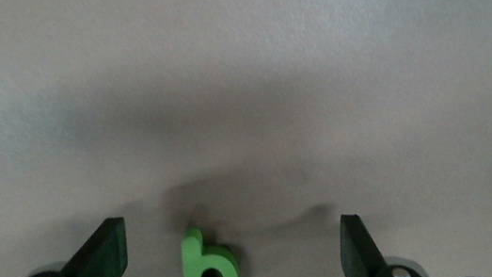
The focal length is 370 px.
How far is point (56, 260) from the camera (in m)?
0.167
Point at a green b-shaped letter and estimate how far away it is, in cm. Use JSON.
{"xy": [211, 268], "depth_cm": 16.6}
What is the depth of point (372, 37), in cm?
15.6
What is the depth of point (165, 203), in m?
0.164
